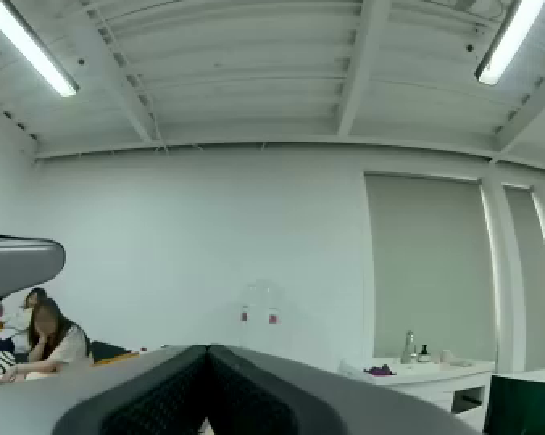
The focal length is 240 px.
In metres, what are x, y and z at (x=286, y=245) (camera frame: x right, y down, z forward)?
(0.121, 0.240, 2.107)

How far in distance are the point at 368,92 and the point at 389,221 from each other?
1143mm

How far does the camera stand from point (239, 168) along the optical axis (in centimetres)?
239.5

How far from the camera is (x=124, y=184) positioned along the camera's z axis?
2327 millimetres

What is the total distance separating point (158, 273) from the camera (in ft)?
6.49

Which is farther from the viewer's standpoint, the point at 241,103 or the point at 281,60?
the point at 241,103

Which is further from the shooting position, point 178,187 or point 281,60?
point 178,187

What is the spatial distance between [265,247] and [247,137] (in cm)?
106.0

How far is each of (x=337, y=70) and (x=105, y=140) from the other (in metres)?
2.55

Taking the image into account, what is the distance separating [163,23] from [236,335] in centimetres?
242.1

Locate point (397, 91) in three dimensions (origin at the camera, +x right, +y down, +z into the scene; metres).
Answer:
(1.100, -1.056, 1.950)

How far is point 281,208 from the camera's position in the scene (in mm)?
2236

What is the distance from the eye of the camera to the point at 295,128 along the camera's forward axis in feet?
7.64

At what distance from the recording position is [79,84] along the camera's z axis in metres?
1.65

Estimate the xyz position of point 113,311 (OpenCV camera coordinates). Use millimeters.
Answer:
(-1424, 885, 1816)

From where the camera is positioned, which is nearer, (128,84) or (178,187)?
(128,84)

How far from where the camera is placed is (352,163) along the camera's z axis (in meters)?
2.43

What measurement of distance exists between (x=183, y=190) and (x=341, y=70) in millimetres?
1768

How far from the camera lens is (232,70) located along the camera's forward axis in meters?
1.79

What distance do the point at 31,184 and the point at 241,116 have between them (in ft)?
10.09

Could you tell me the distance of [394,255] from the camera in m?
2.16
